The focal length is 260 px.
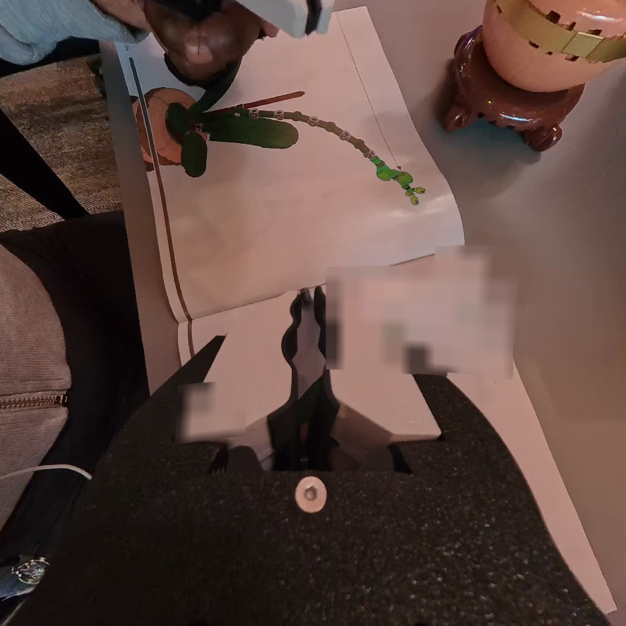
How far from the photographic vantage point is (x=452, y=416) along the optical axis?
67 millimetres

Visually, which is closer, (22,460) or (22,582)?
(22,460)

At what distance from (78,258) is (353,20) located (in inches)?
12.78

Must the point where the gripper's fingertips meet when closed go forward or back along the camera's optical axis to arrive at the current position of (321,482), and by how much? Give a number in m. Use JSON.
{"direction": "back", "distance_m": 0.092}

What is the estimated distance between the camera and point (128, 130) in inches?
6.68

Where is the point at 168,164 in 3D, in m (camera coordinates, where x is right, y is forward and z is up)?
(-0.091, 0.166, 0.094)

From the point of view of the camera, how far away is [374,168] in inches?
6.70

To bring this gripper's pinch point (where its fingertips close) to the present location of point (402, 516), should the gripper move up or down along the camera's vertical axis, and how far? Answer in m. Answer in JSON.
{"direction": "down", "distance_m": 0.046}

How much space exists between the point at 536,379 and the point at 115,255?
1.222 ft

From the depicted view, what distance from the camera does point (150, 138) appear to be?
0.555 ft

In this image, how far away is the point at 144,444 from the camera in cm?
6.1

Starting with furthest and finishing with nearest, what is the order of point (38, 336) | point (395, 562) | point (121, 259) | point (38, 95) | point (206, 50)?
point (38, 95)
point (121, 259)
point (38, 336)
point (206, 50)
point (395, 562)

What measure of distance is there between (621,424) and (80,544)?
234 millimetres

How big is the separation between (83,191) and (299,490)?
4.179 feet

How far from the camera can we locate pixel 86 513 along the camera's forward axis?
0.164 feet

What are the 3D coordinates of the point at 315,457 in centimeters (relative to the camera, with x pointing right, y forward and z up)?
(0.1, 13.7, -7.5)

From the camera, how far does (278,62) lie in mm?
184

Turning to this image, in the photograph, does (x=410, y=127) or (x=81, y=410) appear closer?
(x=410, y=127)

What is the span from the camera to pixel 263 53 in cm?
18.5

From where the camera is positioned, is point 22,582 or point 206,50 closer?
point 206,50

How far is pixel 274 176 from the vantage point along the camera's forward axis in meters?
0.167

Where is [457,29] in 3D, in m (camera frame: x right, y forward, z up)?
(0.107, 0.195, 0.211)

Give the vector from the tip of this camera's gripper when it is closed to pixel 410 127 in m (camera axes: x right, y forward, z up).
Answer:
(0.067, 0.035, 0.115)

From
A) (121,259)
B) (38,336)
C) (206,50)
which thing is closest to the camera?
(206,50)

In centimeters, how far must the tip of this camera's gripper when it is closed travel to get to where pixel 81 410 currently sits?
21.6

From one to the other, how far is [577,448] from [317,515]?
175 millimetres

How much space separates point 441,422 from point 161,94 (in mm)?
245
